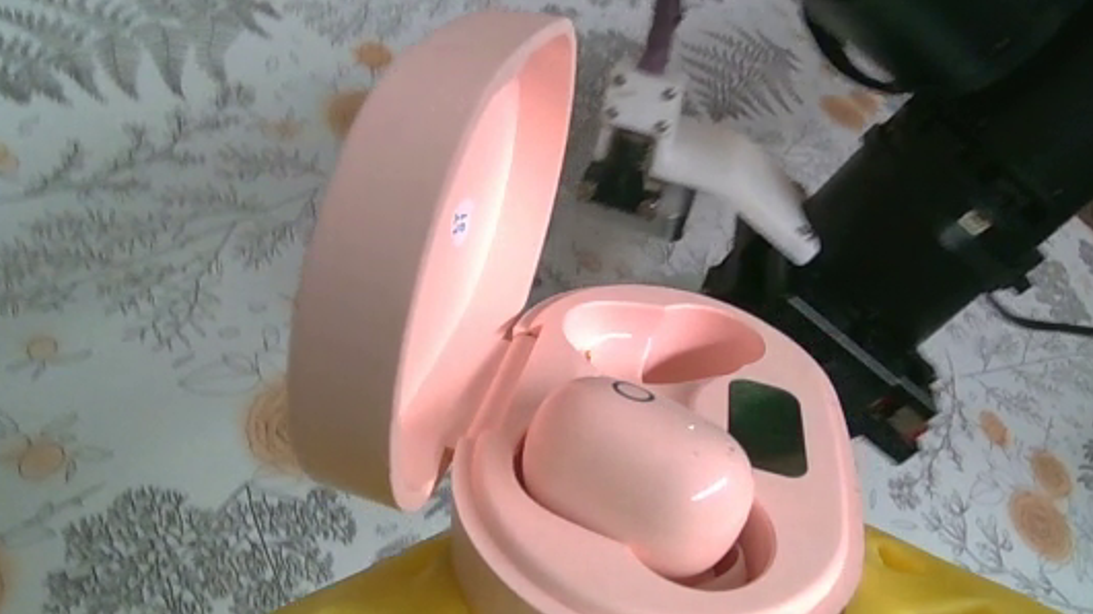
Q: Suppose the lid and the seated earbud at (620, 460) trade spots. Would the lid then be the one farther left in the image?
Options: yes | no
A: no
Q: Sweeping your eyes left to right across the picture, which one do you see second, the seated earbud at (620, 460) or the lid?
Options: the lid | the seated earbud
A: the seated earbud
